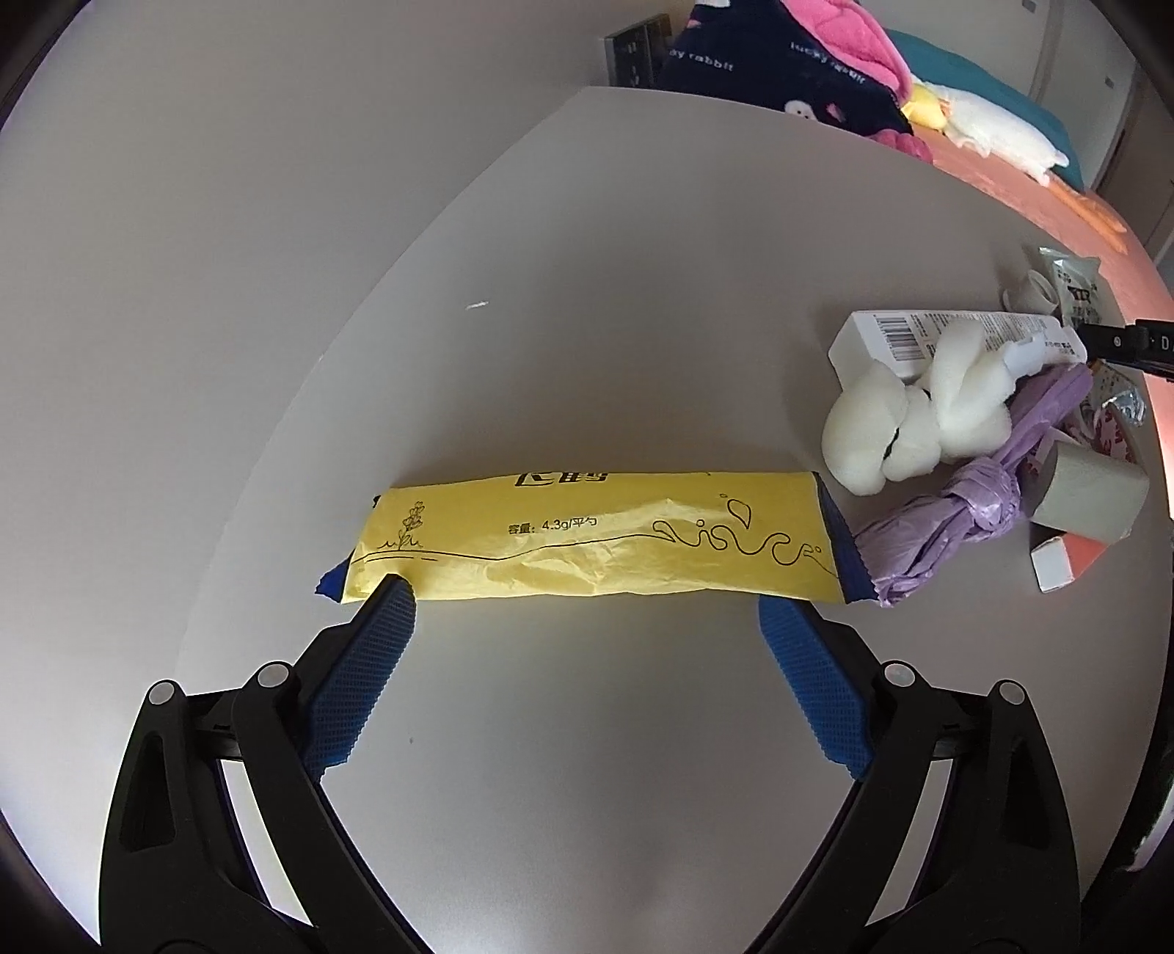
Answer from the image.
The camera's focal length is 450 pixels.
**How far should the jaws open to grab the yellow wrapper at (523, 534)?**
3.0 centimeters

